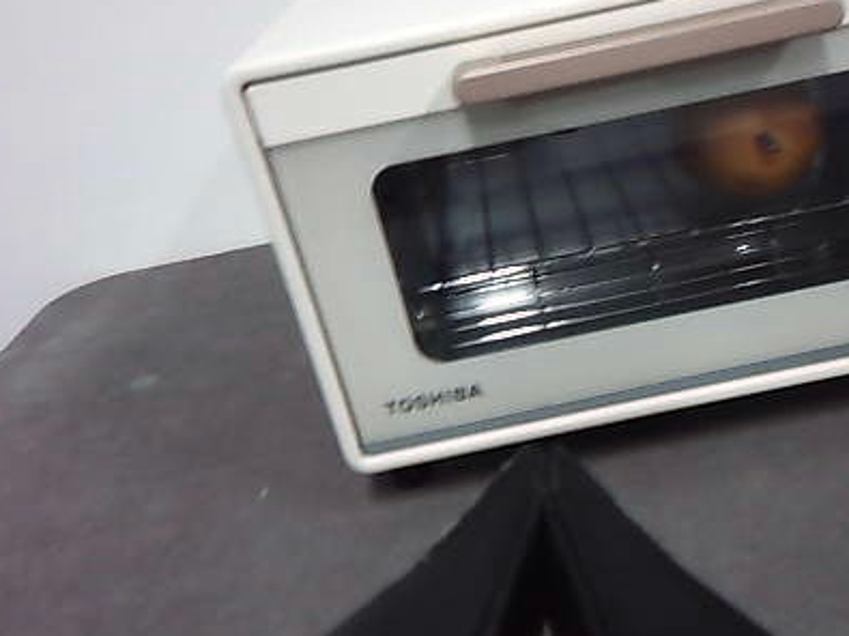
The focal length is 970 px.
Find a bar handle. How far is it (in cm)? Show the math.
Position in the image: (768, 22)
Edge pixels: (453, 88), (844, 5)
Apparent size = √((844 − 453)² + (88 − 5)²) = 400 px
Physical size ≈ 13.6 cm
Distance = focal length × physical size ÷ apparent size = 970 × 13.6 ÷ 400 = 33.0 cm
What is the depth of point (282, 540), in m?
0.435
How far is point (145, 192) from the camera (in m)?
0.786
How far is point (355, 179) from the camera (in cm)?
36.8
